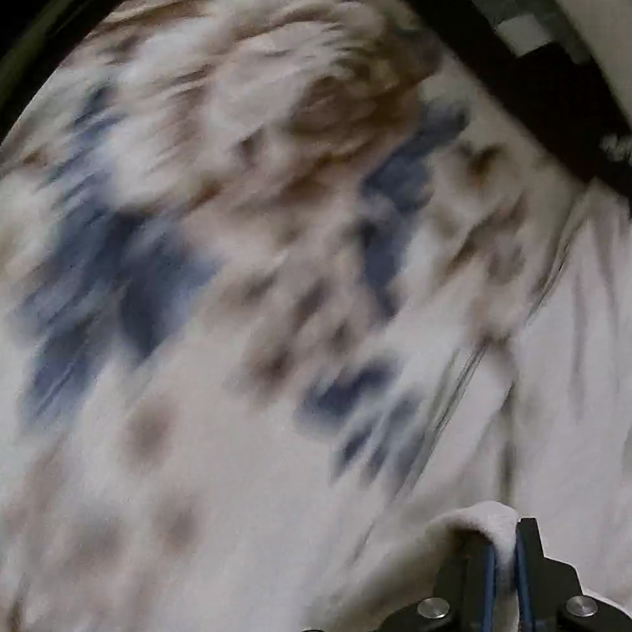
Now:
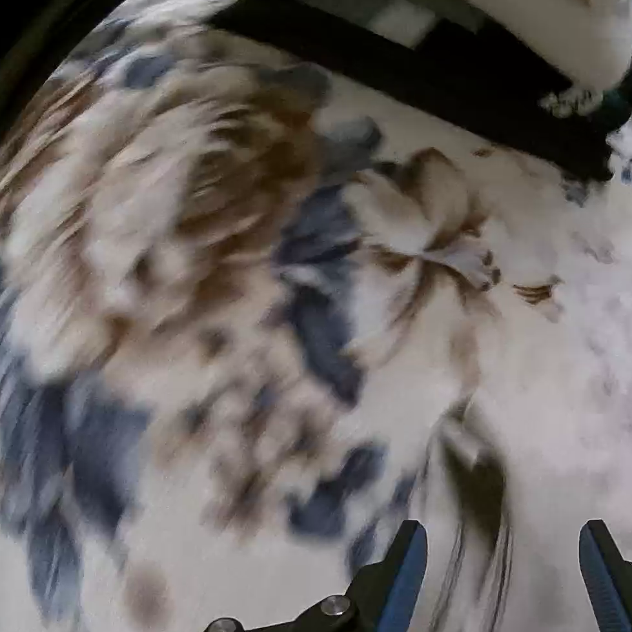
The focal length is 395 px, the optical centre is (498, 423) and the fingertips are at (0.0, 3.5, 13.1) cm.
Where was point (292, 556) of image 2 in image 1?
[292, 437]
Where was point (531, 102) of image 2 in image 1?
[594, 139]
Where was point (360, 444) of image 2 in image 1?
[380, 362]
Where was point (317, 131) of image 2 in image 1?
[420, 94]
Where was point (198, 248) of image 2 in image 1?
[299, 151]
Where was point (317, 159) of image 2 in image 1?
[414, 119]
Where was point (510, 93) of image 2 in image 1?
[579, 124]
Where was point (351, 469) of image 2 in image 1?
[365, 382]
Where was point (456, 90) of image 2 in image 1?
[538, 108]
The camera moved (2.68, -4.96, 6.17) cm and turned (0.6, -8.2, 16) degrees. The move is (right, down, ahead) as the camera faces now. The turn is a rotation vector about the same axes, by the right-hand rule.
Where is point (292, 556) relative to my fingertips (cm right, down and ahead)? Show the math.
Same point in image 1: (292, 437)
Lens distortion: too large to triangulate
Depth: about 12.1 cm
Right of the camera: about -7.3 cm
Down from the camera: about 4.7 cm
Offset = (right, down, depth) - fingertips = (-7.3, 4.7, 12.1) - (0.0, 3.5, 13.1) = (-7.3, 1.2, -1.0) cm
Would closing now pinch that exact spot? no
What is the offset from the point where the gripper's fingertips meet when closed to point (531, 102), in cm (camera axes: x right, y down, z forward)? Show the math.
Same point in image 1: (594, 139)
Lens distortion: too large to triangulate
Depth: about 18.5 cm
Right of the camera: about 2.1 cm
Down from the camera: about -19.9 cm
Offset = (right, down, depth) - fingertips = (2.1, -19.9, 18.5) - (0.0, 3.5, 13.1) = (2.1, -23.4, 5.4) cm
Would closing now pinch that exact spot? no
